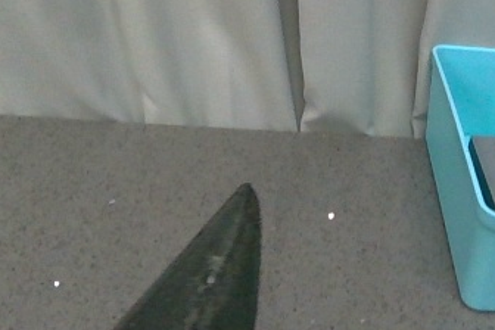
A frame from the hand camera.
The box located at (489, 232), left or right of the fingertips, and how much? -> For the fingers to line up with the box located at (489, 232), the hand should shift 9.5cm to the right.
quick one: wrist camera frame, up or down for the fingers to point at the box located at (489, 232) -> For the jaws to point directly at the box located at (489, 232), the camera frame direction is down.
